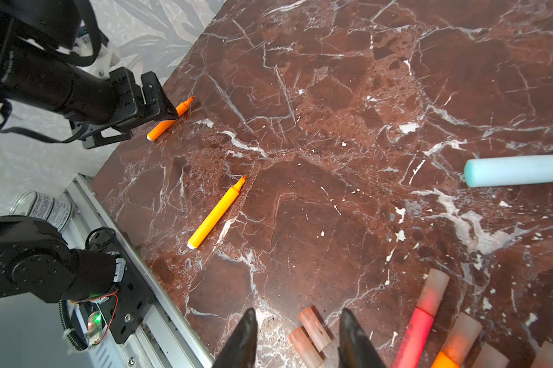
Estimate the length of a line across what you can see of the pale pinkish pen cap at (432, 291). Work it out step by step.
Physical size: about 3.6 cm
Opposite edges: (425, 311), (441, 271)
Size in pixels = sqrt((441 - 425)^2 + (311 - 271)^2) = 43 px
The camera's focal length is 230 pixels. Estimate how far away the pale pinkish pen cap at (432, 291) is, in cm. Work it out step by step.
Distance from the camera = focal length * physical size / size in pixels = 230 * 3.6 / 43 = 19.3 cm
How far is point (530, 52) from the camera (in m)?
0.26
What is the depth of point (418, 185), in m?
0.25
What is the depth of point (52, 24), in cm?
21.9
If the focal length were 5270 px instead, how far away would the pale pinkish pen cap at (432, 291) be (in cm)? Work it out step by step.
Distance from the camera = focal length * physical size / size in pixels = 5270 * 3.6 / 43 = 441.2 cm
